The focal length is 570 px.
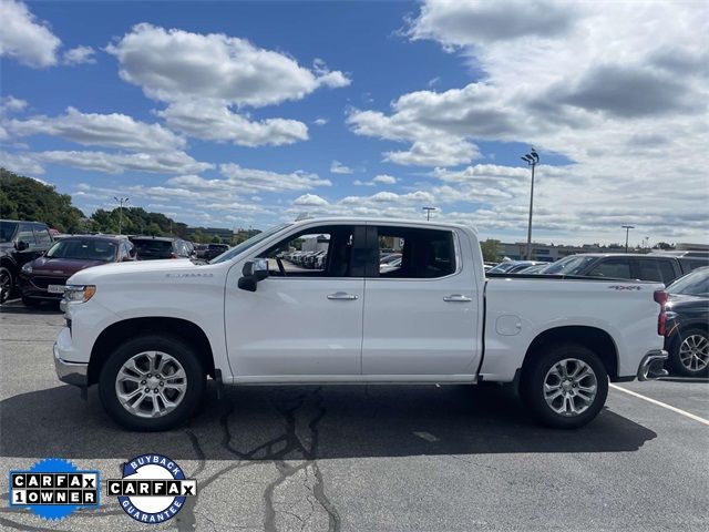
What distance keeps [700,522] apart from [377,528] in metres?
2.20

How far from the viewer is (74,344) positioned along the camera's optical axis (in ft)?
16.1

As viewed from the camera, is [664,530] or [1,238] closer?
[664,530]

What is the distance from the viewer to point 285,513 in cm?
369

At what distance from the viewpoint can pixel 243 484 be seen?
4059 mm

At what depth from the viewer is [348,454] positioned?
4.71 m

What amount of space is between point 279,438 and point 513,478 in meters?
1.99

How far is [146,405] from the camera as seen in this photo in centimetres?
502

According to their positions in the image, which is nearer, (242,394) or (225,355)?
(225,355)

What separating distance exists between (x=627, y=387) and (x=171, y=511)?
21.4 ft

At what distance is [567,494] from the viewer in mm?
4145

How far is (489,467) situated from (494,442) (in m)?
0.61

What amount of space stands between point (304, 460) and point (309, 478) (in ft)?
1.09

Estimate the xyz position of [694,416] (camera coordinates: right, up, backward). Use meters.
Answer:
(3.84, -1.70, -6.46)

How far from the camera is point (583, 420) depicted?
5625mm

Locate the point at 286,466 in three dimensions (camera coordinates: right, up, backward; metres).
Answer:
(-0.53, -1.55, -4.42)

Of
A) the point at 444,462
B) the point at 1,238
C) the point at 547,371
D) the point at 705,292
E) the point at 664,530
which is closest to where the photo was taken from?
the point at 664,530

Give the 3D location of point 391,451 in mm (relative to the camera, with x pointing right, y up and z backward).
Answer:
(315, -1573, -4840)

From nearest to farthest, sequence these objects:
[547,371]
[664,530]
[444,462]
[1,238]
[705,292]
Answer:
[664,530]
[444,462]
[547,371]
[705,292]
[1,238]

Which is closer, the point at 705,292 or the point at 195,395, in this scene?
the point at 195,395

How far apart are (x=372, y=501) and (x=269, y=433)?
4.95 feet

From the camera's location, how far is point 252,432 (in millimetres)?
5137

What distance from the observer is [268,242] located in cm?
531
